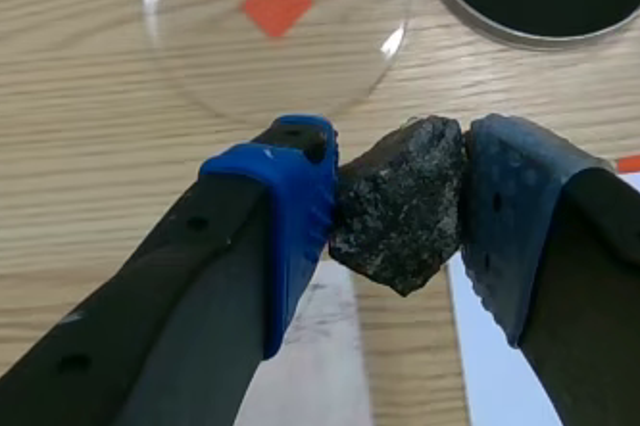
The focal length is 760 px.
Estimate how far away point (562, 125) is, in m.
0.250
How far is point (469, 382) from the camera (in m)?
0.232
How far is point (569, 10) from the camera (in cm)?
25.5
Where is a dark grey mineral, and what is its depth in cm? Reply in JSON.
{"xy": [394, 235], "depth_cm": 13.0}
